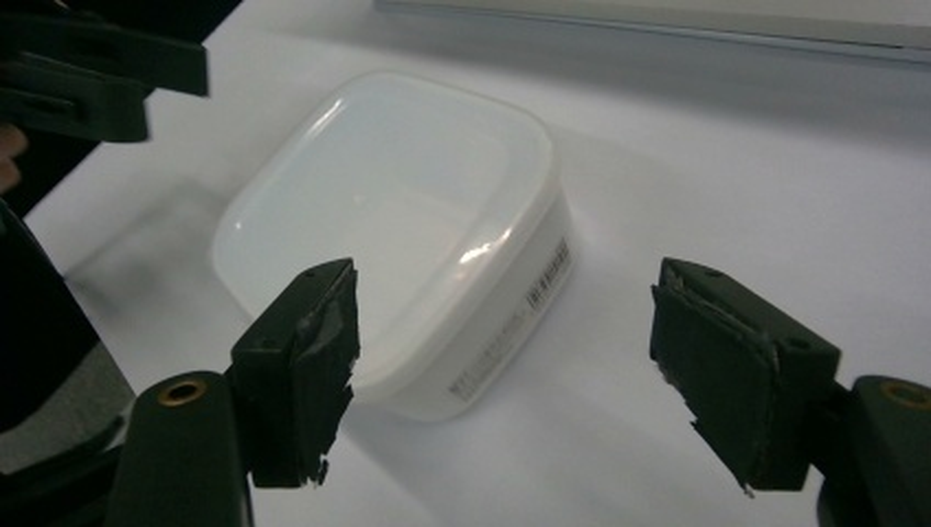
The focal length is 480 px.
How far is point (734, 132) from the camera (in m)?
0.20
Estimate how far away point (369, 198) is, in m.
0.17
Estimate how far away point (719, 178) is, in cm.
19.5
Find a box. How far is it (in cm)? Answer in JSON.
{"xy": [400, 231], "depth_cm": 15.8}
